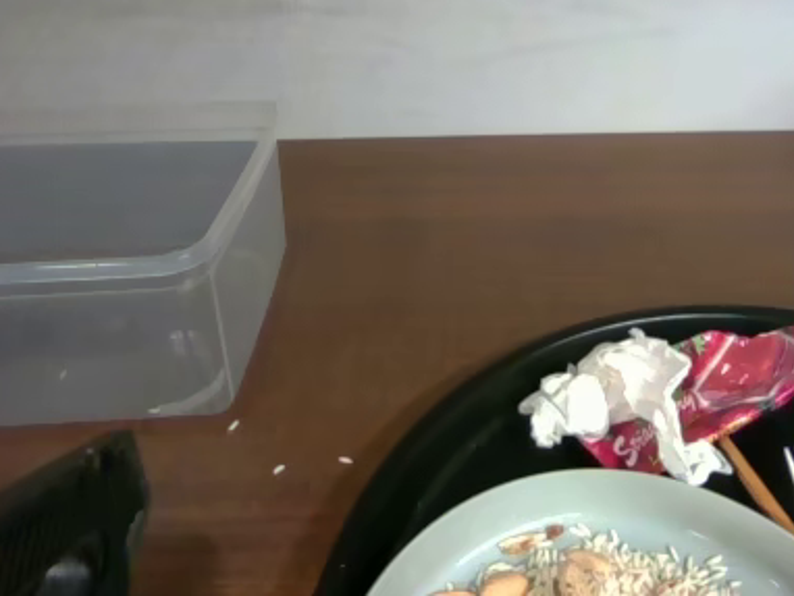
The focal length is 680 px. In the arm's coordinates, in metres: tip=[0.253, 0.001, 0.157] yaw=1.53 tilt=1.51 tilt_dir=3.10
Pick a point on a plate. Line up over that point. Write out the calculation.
Plate: at (664, 513)
Going straight down, the gripper lands: below the image
Gap right in the image ≈ 0.072 m
Gap up in the image ≈ 0.103 m
Image right, in the arm's axes = (cos(yaw), sin(yaw)) = (cos(1.53), sin(1.53)) = (0.041, 0.999)
Image up, in the arm's axes = (-sin(yaw), cos(yaw)) = (-0.999, 0.041)
Move = gap right * image right + gap up * image up = 0.072 * (0.041, 0.999) + 0.103 * (-0.999, 0.041) = (-0.100, 0.076) m
Goal = tip + move = (0.253, 0.001) + (-0.100, 0.076) = (0.153, 0.077) m
Distance to move = sqrt((-0.100)^2 + 0.076^2) = 0.126 m
Lined up already (within 0.02 m)? 0.126 >= 0.02, so no
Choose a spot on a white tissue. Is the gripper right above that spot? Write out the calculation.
White tissue: at (622, 385)
Going straight down, the gripper lands: below the image
Gap right in the image ≈ 0.062 m
Gap up in the image ≈ 0.151 m
Image right, in the arm's axes = (cos(yaw), sin(yaw)) = (cos(1.53), sin(1.53)) = (0.041, 0.999)
Image up, in the arm's axes = (-sin(yaw), cos(yaw)) = (-0.999, 0.041)
Move = gap right * image right + gap up * image up = 0.062 * (0.041, 0.999) + 0.151 * (-0.999, 0.041) = (-0.148, 0.068) m
Goal = tip + move = (0.253, 0.001) + (-0.148, 0.068) = (0.105, 0.069) m
Distance to move = sqrt((-0.148)^2 + 0.068^2) = 0.163 m
Lined up (within 0.02 m)? 0.163 >= 0.02, so no
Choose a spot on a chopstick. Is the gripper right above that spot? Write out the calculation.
Chopstick: at (763, 499)
Going straight down, the gripper lands: below the image
Gap right in the image ≈ 0.116 m
Gap up in the image ≈ 0.115 m
Image right, in the arm's axes = (cos(yaw), sin(yaw)) = (cos(1.53), sin(1.53)) = (0.041, 0.999)
Image up, in the arm's axes = (-sin(yaw), cos(yaw)) = (-0.999, 0.041)
Move = gap right * image right + gap up * image up = 0.116 * (0.041, 0.999) + 0.115 * (-0.999, 0.041) = (-0.110, 0.121) m
Goal = tip + move = (0.253, 0.001) + (-0.110, 0.121) = (0.143, 0.122) m
Distance to move = sqrt((-0.110)^2 + 0.121^2) = 0.164 m
Lined up (within 0.02 m)? 0.164 >= 0.02, so no
